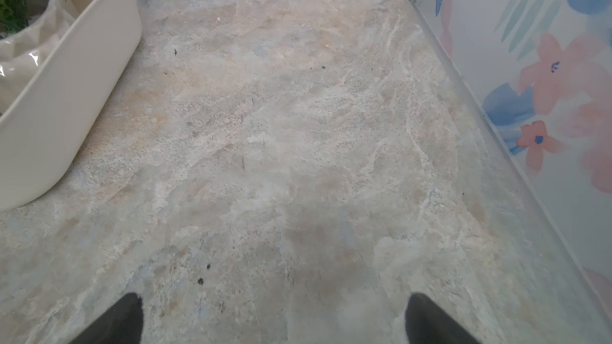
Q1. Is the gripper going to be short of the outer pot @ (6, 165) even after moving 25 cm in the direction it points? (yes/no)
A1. no

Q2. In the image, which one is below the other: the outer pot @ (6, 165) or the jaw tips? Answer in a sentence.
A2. The jaw tips appear below the outer pot @ (6, 165) in the image.

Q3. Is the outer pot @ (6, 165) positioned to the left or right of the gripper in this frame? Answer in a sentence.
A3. In the photo, the outer pot @ (6, 165) is found to the left of the gripper.

